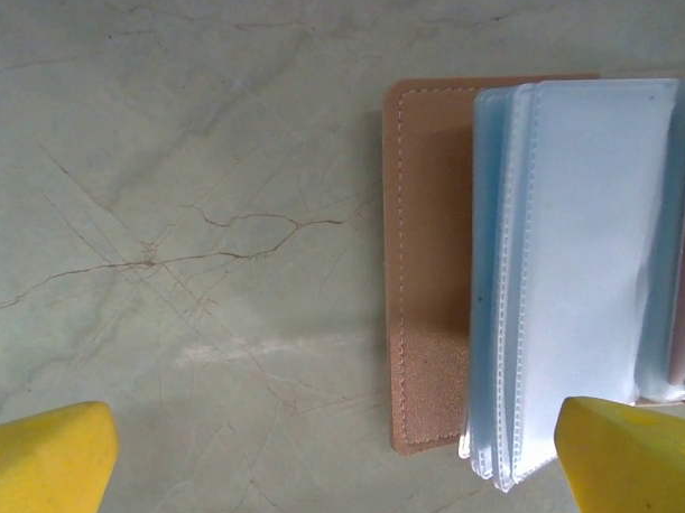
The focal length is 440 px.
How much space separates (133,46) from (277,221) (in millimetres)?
53

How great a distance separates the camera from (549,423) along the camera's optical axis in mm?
114

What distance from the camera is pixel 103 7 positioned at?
0.098 m

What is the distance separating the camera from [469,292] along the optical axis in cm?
12.4

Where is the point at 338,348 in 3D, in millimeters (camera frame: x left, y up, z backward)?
(1, -27, -130)

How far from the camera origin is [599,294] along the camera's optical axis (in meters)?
0.115

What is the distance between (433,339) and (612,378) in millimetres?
53

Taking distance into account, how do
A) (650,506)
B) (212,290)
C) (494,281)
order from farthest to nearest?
(212,290), (494,281), (650,506)

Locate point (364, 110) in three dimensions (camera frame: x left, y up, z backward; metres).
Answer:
(-0.006, 0.038, -0.113)

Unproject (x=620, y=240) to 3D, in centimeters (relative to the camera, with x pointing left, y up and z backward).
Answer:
(-7.1, 0.4, -11.4)

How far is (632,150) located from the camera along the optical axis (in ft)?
0.352

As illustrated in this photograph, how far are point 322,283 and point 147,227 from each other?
49 millimetres

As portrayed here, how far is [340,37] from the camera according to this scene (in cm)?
10.8

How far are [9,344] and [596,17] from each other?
0.586 ft

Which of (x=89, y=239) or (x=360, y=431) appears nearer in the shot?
(x=89, y=239)

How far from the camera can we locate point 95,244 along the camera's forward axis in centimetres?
11.1

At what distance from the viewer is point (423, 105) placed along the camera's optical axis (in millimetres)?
114

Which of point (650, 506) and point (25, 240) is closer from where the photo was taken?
point (650, 506)

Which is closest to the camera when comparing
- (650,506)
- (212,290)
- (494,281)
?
(650,506)

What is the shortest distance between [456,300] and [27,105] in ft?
0.391

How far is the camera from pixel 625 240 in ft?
0.377

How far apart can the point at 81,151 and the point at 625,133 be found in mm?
130
